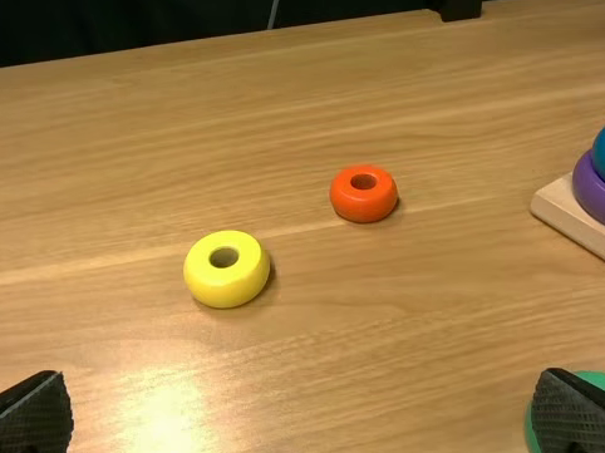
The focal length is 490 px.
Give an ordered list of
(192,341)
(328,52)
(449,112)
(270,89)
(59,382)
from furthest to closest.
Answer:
1. (328,52)
2. (270,89)
3. (449,112)
4. (192,341)
5. (59,382)

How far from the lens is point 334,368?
0.241 metres

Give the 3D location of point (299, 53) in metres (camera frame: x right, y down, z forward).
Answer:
(-0.003, -0.184, 0.522)

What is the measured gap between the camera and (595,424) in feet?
0.220

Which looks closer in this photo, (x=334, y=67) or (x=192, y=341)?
(x=192, y=341)

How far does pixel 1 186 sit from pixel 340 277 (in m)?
0.280

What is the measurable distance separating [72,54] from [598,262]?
0.730 metres

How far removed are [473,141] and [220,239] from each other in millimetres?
214

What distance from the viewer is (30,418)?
0.070m

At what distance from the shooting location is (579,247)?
289 mm

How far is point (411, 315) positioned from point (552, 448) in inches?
7.36

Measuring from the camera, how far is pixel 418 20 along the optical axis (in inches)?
22.36

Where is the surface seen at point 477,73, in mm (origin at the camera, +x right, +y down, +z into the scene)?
(164, -144, 461)

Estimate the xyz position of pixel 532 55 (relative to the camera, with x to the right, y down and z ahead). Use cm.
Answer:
(22.6, -16.8, 48.2)

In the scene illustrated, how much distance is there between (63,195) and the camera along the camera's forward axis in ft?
1.189

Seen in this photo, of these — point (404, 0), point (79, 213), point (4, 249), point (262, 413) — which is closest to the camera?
point (262, 413)

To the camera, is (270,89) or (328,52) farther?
(328,52)

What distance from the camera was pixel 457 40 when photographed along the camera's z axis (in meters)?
0.521

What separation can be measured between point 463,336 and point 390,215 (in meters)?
0.100

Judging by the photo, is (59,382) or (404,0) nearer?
(59,382)

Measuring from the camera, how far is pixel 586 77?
0.442 meters

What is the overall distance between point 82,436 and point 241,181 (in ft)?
0.649

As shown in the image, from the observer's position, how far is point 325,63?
1.645ft
